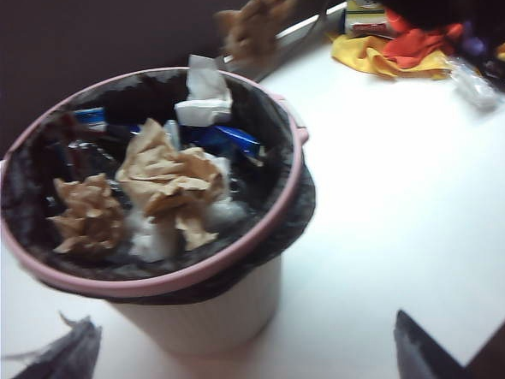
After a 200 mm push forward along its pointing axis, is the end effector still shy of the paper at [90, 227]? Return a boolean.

False

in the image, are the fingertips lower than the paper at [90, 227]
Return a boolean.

True.

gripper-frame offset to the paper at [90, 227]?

Left by 129 mm, then down by 89 mm, then forward by 161 mm.

